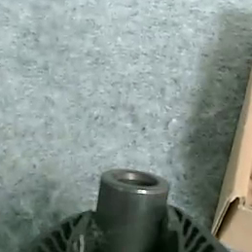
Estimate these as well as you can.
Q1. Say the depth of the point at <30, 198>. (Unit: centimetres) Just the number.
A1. 19.6

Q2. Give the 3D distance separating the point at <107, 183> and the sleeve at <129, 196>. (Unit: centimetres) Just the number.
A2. 0.8

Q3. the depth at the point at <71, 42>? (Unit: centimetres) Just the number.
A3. 26.2

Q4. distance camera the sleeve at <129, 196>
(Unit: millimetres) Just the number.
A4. 117

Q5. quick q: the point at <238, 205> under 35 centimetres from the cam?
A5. yes

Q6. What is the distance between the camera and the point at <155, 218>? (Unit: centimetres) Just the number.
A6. 11.9

